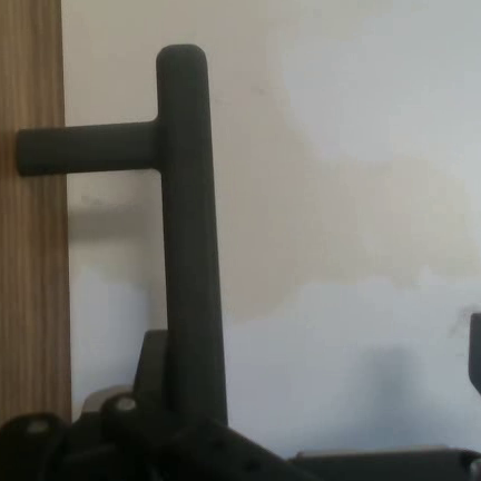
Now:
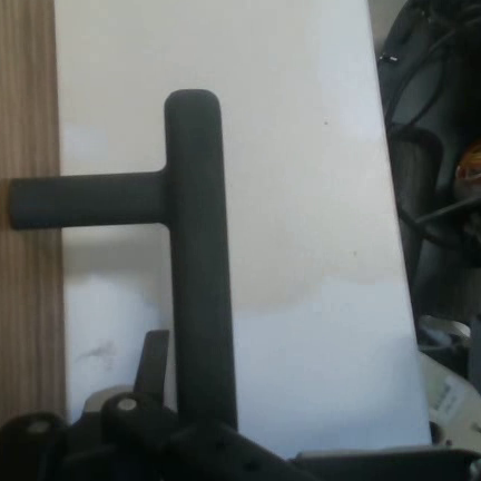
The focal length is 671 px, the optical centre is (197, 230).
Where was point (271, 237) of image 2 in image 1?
out of view
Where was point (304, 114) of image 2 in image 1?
out of view
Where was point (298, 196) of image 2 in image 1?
out of view
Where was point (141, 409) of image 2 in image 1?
on the gripper
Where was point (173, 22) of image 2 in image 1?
out of view
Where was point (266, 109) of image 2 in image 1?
out of view
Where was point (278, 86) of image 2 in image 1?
out of view
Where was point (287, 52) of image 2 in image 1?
out of view
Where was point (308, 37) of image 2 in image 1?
out of view
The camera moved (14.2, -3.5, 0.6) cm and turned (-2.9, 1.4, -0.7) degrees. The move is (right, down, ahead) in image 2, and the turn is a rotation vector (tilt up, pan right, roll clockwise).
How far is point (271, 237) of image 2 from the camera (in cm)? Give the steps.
Match in image 1: out of view, so can't triangulate
Estimated depth ≈ 23.8 cm
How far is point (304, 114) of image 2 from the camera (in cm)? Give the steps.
Match in image 1: out of view, so can't triangulate
Estimated depth ≈ 24.1 cm
